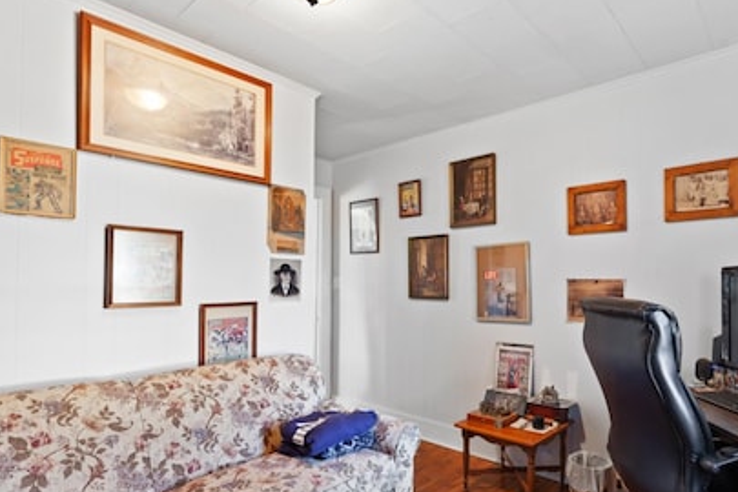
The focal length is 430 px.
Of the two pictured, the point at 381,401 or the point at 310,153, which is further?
the point at 381,401

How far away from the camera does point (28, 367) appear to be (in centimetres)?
199

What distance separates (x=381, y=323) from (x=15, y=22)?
2797 millimetres

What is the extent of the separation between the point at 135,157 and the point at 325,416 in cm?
150

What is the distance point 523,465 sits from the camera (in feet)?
8.84

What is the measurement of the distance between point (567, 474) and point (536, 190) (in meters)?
1.83

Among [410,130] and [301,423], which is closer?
[301,423]

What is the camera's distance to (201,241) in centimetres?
248

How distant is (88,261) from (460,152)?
2.38 m

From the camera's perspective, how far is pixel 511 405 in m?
2.60

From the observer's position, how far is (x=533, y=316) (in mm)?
2774

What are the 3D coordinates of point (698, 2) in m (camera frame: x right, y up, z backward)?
(1.46, 1.08, -1.73)

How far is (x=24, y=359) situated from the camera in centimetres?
199

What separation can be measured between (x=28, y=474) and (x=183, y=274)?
100cm

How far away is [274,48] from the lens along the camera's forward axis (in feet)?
8.23

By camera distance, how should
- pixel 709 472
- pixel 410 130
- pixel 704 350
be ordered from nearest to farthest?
pixel 709 472 → pixel 704 350 → pixel 410 130

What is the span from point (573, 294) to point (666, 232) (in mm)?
664

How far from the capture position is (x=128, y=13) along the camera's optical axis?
233cm

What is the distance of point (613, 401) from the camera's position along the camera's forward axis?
5.12 feet

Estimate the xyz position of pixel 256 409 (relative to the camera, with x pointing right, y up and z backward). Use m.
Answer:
(-0.50, -0.79, -2.14)

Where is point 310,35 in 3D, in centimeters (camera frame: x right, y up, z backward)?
(-25, 104, -234)

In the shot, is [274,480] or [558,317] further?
[558,317]

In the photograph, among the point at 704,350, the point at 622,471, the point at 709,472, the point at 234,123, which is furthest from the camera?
the point at 234,123
